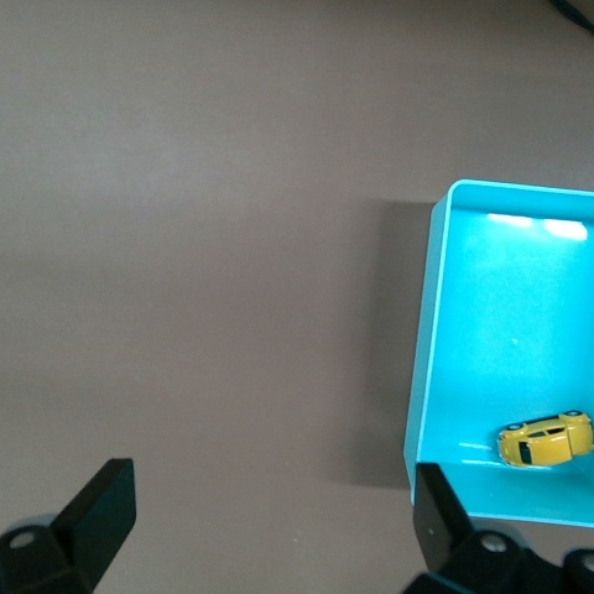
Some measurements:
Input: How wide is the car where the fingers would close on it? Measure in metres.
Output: 0.049
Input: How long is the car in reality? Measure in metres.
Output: 0.106
